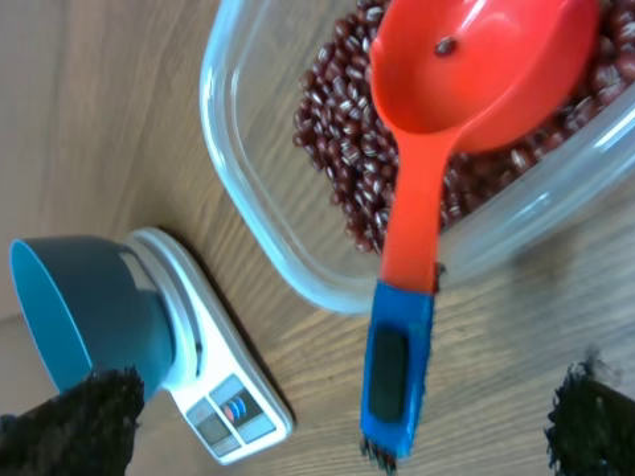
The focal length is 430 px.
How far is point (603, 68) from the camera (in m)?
0.11
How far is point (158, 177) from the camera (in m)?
0.37
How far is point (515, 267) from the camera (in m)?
0.18
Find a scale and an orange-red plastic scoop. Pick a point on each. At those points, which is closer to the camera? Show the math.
Scale: at (233, 410), depth ≈ 35.3 cm
Orange-red plastic scoop: at (466, 98), depth ≈ 13.6 cm
Comparison: 13.6 < 35.3
Closer: orange-red plastic scoop
